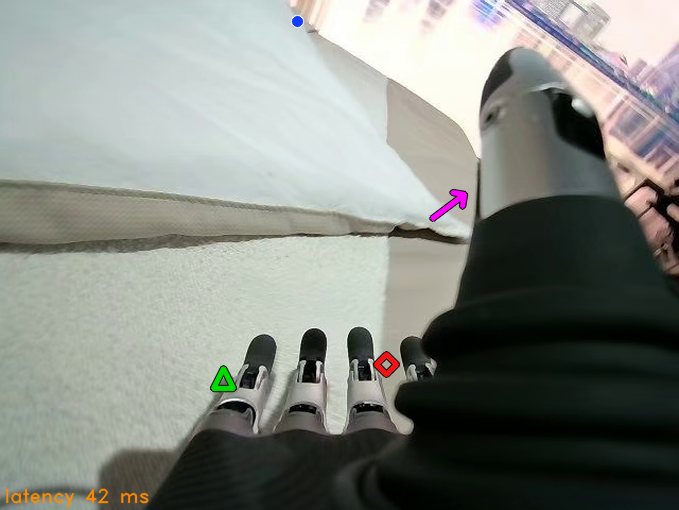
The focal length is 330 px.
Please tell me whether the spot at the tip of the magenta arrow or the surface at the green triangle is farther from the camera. The spot at the tip of the magenta arrow, it's more distant.
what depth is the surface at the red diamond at 0.260 meters, roughly.
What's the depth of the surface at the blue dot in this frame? 0.664 meters from the camera.
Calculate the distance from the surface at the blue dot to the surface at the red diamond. It comes to 0.699 meters.
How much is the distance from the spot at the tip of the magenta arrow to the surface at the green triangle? They're about 0.580 meters apart.
